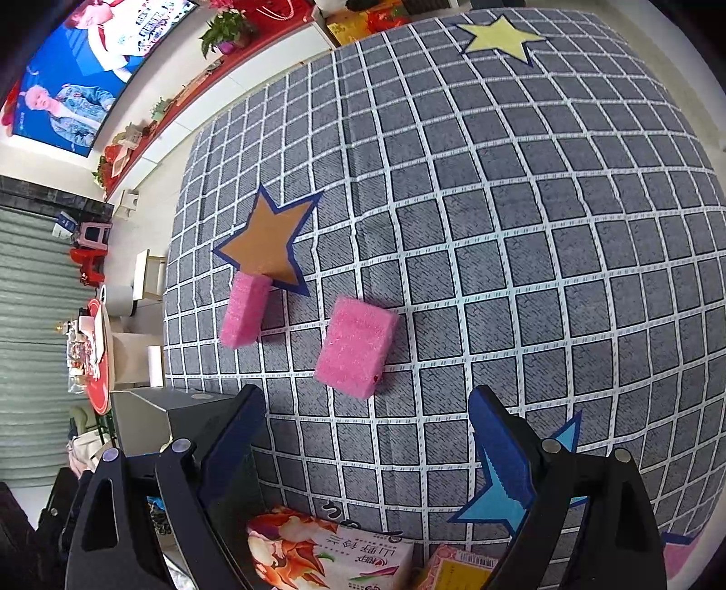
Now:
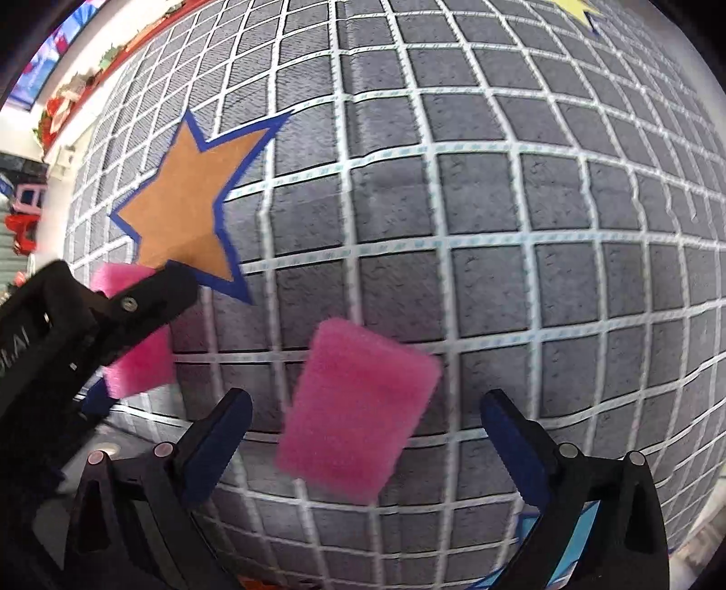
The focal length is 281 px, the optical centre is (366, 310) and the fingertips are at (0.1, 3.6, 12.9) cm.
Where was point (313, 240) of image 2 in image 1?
[339, 261]
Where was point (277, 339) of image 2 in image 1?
[322, 314]
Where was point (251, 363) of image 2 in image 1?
[308, 329]
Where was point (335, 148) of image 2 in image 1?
[347, 211]
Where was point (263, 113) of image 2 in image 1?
[308, 191]
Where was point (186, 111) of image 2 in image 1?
[260, 186]
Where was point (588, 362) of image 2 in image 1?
[501, 315]
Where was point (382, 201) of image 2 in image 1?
[370, 238]
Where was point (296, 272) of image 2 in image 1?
[331, 278]
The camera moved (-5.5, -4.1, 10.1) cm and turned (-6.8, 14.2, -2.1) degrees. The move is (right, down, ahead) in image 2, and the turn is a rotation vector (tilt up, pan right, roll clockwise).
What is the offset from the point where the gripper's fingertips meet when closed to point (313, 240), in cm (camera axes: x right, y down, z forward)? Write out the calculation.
Same point in image 1: (339, 261)
Lens distortion: small
Without the rotation = (339, 261) rotated by (6.8, -14.2, 2.1) degrees = (266, 219)
Parallax in x = 266 − 313 = -47 px
Pixels from centre = 266 − 366 = -100 px
Depth = (focal length × move right − pixels from centre × move ahead) / parallax = (281 × (-5.5) − (-100) × 10.1) / (-47) = (-1545.5 − (-1010)) / (-47) = -535.5 / (-47) = 11.4 cm
Right of the camera = (x − centre x) × depth / focal length = (313 − 366) × 11.4 / 281 = -2.2 cm
Down from the camera = (y − centre y) × depth / focal length = (240 − 310) × 11.4 / 281 = -2.8 cm
From the fingertips = (right, down, depth) − fingertips = (-2.2, -2.8, 11.4) − (0.1, 3.6, 12.9) = (-2.3, -6.4, -1.5) cm
Between the fingers? no
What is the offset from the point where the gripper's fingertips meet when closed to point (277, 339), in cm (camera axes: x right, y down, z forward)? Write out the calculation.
Same point in image 1: (322, 314)
Lens distortion: small
Without the rotation = (322, 314) rotated by (6.8, -14.2, 2.1) degrees = (246, 276)
Parallax in y = 276 − 339 = -63 px
Pixels from centre = 276 − 310 = -34 px
Depth = (focal length × move down − pixels from centre × move ahead) / parallax = (281 × (-4.1) − (-34) × 10.1) / (-63) = (-1152.1 − (-343.4)) / (-63) = -808.7 / (-63) = 12.8 cm
Right of the camera ≈ -4.2 cm
Down from the camera ≈ 1.4 cm
From the fingertips = (right, down, depth) − fingertips = (-4.2, 1.4, 12.8) − (0.1, 3.6, 12.9) = (-4.3, -2.2, -0.1) cm
Between the fingers? no
